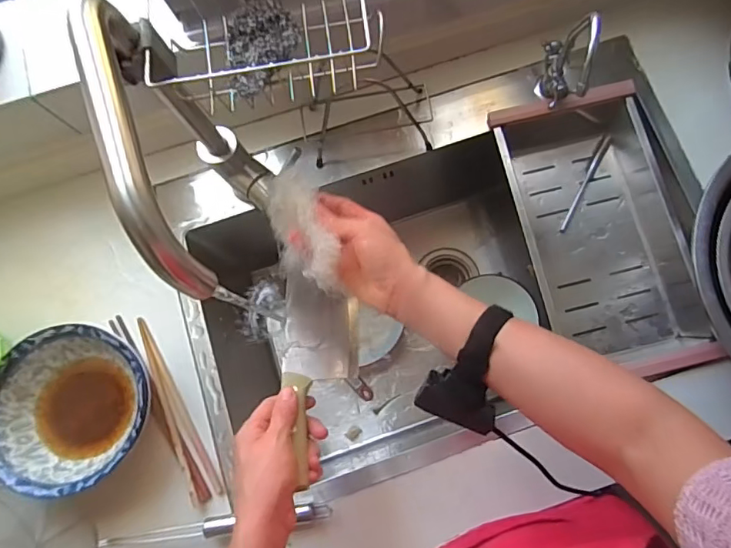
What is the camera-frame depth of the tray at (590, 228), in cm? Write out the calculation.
Edges: (571, 96), (656, 378)
True size across the line of sight ≈ 39.4 cm
Size in the image = √((656 - 571)² + (378 - 96)²) = 295 px
Focal length ≈ 510 px
Distance = focal length · true size / size in the image = 510 · 39.4 / 295 = 68.1 cm
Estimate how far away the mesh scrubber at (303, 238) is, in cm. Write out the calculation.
Edges: (286, 169), (327, 293)
True size across the line of sight ≈ 12.8 cm
Size in the image = √((327 - 286)² + (293 - 169)²) = 131 px
Distance = focal length · true size / size in the image = 510 · 12.8 / 131 = 49.8 cm
